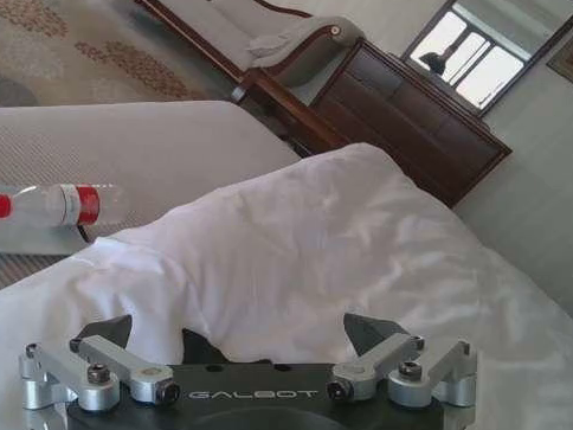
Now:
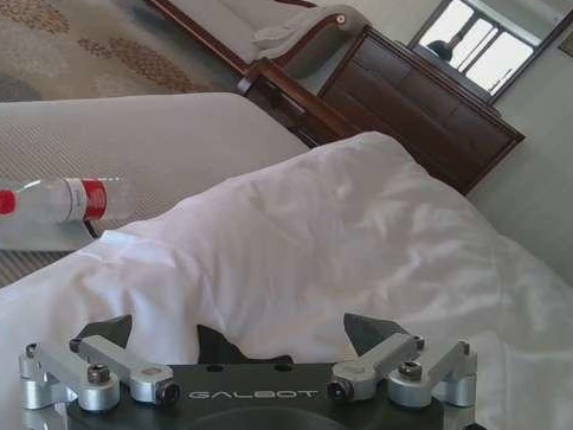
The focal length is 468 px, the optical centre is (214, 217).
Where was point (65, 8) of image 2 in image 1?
[63, 12]
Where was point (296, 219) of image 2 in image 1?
[282, 229]
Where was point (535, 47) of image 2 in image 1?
[525, 62]
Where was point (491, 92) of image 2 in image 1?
[481, 106]
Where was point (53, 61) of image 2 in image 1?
[50, 63]
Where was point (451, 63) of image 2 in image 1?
[443, 76]
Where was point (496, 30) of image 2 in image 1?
[488, 44]
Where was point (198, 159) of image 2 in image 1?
[190, 166]
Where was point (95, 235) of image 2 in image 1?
[88, 240]
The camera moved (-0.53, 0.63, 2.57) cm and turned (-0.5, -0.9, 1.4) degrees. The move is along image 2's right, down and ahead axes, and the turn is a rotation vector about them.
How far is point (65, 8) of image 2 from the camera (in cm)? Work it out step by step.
In image 1: (63, 12)
Lens distortion: small
With the camera's turn undone = (63, 12) rotated by (0.5, 0.9, -1.4) degrees = (66, 12)
Shift in y = 12 - 8 = 4 px, too small to triangulate
Estimated depth: about 275.4 cm
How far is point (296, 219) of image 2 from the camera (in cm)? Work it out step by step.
In image 1: (282, 229)
Lens distortion: small
With the camera's turn undone = (282, 229) rotated by (0.5, 0.9, -1.4) degrees = (290, 223)
Shift in x = 290 - 296 = -6 px, too small to triangulate
Estimated depth: about 65.4 cm
